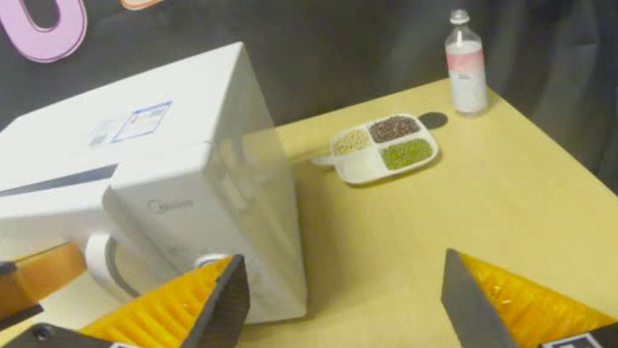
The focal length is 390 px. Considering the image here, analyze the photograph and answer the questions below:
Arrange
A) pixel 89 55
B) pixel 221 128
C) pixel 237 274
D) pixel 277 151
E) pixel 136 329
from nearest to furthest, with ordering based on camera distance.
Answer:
1. pixel 136 329
2. pixel 237 274
3. pixel 221 128
4. pixel 277 151
5. pixel 89 55

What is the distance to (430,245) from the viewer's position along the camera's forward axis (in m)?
0.416

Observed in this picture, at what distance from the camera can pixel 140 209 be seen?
10.20 inches

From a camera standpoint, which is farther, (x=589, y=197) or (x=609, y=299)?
(x=589, y=197)

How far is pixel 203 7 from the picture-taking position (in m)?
0.585

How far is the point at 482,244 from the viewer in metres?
0.390

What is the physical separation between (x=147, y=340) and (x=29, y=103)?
0.880 meters

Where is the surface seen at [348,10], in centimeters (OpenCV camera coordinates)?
(6.6, -31.9, 60.0)

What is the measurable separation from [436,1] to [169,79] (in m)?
0.488

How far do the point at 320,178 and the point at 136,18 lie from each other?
0.461 meters

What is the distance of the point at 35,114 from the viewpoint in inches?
19.06

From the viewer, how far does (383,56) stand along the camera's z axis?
66.4 centimetres

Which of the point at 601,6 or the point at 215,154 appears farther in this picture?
the point at 601,6

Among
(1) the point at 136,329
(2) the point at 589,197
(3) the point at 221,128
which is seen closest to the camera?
(1) the point at 136,329

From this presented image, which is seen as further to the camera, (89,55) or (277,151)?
(89,55)

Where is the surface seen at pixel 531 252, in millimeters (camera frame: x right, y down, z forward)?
(232, 108, 354)

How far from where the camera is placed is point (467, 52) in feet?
1.642

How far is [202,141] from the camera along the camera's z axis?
26.0 centimetres

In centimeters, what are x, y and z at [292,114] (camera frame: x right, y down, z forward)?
(-3.3, -13.2, 74.2)

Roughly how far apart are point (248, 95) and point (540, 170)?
38.7 cm

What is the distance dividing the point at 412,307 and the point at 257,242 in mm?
182

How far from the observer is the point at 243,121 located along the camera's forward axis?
1.186 feet

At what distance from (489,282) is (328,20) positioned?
605 mm
